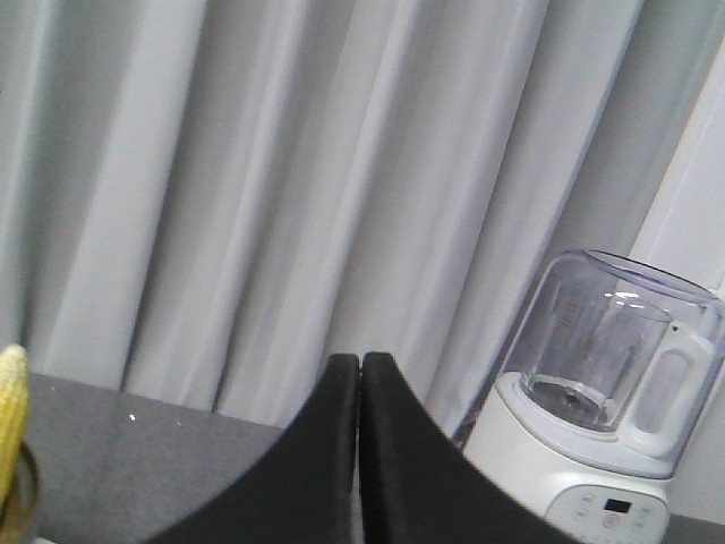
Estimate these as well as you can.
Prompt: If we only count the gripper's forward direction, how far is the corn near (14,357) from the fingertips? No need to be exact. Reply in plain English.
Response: 24 cm forward.

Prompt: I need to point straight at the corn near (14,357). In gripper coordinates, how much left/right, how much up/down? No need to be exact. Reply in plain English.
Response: In gripper coordinates, pointing the fingers straight at the corn near (14,357) calls for a shift of 24 cm to the left and 14 cm down.

